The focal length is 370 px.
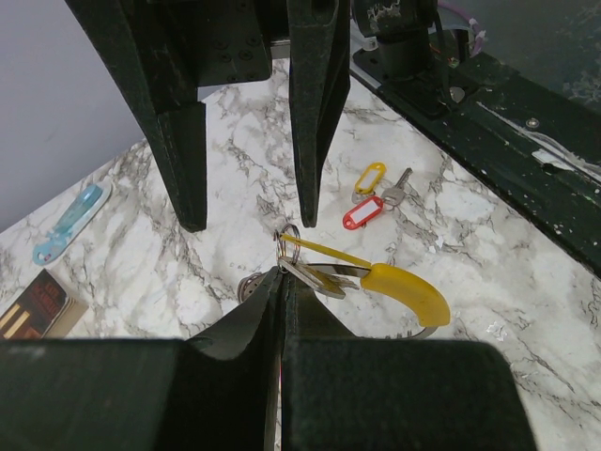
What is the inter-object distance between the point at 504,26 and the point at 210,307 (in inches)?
20.17

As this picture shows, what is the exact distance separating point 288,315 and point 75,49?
67.0 cm

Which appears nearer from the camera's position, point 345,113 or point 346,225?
point 346,225

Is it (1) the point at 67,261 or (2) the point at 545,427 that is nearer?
(2) the point at 545,427

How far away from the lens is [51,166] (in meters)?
0.674

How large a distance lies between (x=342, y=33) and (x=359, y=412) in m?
0.153

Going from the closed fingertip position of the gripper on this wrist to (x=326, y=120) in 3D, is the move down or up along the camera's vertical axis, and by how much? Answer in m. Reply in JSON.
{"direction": "up", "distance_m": 0.068}

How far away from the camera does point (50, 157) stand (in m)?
0.662

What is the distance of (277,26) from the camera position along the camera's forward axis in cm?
16.1

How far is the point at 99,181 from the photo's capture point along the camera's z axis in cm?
64.2

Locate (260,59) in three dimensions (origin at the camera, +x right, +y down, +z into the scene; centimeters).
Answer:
(-2.0, -7.8, 16.7)

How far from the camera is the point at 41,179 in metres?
0.682

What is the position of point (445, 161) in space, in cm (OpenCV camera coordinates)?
(15.5, -7.6, 40.1)

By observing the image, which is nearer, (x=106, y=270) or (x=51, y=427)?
(x=51, y=427)

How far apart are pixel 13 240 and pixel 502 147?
2.549 ft

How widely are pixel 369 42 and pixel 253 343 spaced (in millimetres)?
579

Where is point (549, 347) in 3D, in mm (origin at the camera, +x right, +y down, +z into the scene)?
(187, 89, 277)

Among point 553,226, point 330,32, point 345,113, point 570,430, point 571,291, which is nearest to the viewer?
point 330,32

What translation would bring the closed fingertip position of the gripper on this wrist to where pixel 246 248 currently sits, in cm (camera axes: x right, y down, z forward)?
(-6.1, 0.3, 28.9)

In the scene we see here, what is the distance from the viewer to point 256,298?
0.107 meters

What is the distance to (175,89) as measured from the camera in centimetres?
14.5

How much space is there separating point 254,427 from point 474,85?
1.573 ft

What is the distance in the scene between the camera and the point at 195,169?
0.518 ft

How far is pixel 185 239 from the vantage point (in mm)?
485

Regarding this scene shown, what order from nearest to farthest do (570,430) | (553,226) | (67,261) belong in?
(570,430) → (553,226) → (67,261)

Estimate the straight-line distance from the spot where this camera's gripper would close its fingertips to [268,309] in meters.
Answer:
0.052

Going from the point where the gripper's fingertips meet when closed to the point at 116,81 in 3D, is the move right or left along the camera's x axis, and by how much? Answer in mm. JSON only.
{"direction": "left", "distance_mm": 58}
